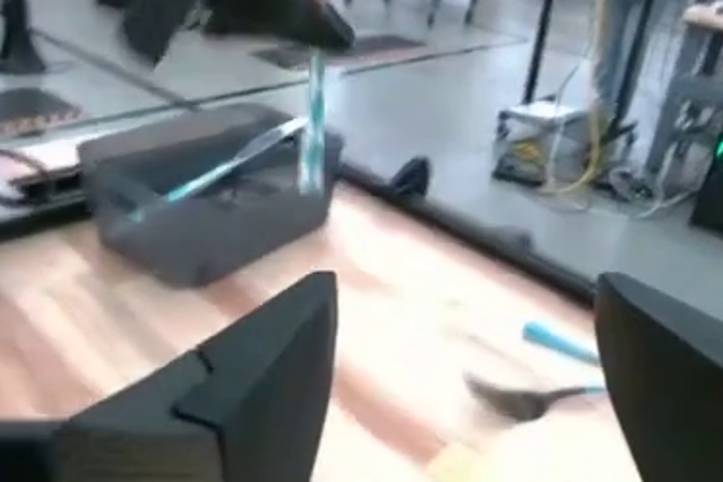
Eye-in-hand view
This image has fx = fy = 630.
The dark bin near (206, 208) is located 39 cm from the end effector's fingertips.
